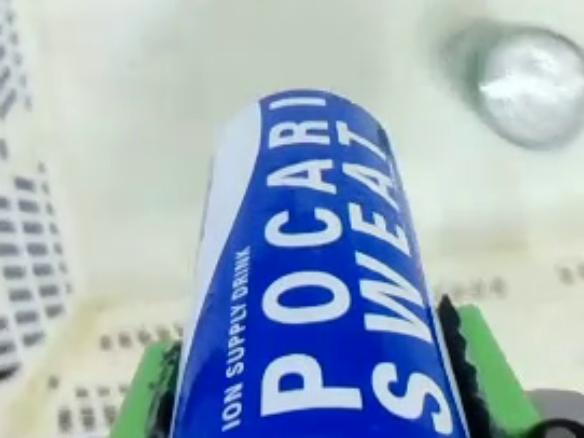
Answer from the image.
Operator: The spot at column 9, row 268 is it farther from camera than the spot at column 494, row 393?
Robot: yes
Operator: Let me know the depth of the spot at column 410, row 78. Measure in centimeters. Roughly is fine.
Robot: 44 centimetres
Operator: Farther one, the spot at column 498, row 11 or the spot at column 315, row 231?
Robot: the spot at column 498, row 11
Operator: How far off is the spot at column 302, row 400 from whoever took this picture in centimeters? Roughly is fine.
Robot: 11 centimetres
